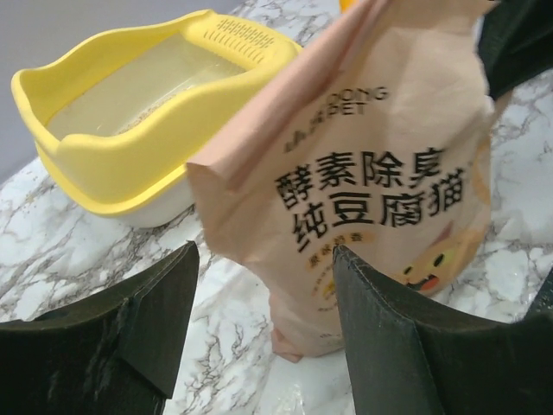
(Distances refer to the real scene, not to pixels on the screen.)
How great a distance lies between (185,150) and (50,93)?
0.802 feet

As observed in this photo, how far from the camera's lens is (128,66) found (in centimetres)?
53.4

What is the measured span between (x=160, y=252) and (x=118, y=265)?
2.25 inches

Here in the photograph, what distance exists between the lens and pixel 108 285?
0.422 metres

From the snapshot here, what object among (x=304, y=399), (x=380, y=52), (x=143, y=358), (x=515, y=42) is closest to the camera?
(x=143, y=358)

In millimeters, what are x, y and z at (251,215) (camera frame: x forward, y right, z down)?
(179, -14, 2)

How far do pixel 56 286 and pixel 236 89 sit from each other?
34.2 cm

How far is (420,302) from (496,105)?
192 millimetres

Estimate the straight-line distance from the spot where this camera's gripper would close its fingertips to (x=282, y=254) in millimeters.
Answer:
53

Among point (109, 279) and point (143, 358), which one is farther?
point (109, 279)

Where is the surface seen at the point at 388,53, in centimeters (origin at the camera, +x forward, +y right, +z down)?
(15.6, 5.1, -7.3)

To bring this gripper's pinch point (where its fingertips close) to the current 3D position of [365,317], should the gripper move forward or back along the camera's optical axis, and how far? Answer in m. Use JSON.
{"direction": "back", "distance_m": 0.051}

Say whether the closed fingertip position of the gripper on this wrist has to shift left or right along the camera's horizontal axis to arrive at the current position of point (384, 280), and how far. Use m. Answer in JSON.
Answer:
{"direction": "right", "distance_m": 0.039}

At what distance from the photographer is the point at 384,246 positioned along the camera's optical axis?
0.225 metres

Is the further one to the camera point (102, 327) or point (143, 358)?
point (143, 358)

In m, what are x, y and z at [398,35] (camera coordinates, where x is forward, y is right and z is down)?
(0.156, 0.056, -0.082)

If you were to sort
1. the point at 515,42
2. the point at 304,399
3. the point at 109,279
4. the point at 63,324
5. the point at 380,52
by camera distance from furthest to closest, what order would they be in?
the point at 109,279
the point at 304,399
the point at 515,42
the point at 380,52
the point at 63,324

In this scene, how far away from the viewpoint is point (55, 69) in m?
0.455

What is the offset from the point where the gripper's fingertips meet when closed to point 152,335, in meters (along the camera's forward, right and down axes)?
(-0.051, -0.030, 0.017)

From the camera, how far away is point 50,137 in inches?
14.15

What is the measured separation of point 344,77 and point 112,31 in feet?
1.543

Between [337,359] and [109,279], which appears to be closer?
[337,359]

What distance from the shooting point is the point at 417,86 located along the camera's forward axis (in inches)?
6.35

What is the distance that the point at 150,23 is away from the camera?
0.624 metres

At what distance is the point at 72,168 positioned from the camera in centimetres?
35.1

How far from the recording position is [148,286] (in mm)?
98

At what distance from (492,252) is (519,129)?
18.7cm
